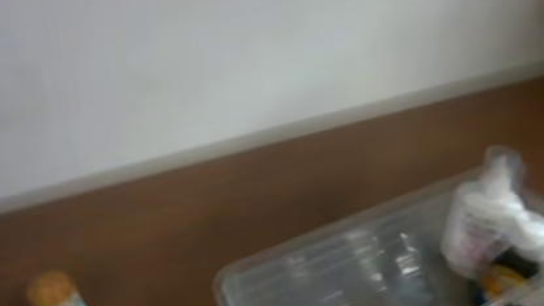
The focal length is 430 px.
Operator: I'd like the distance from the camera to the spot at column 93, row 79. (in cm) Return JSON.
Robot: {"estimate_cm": 57.3}
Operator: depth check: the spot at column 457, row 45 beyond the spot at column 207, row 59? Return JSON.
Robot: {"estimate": true}
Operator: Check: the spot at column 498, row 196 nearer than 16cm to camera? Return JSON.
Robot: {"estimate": false}
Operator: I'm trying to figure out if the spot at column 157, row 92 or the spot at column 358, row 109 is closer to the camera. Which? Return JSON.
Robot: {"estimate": "spot at column 157, row 92"}
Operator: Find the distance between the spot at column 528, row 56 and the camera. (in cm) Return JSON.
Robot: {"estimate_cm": 84.7}
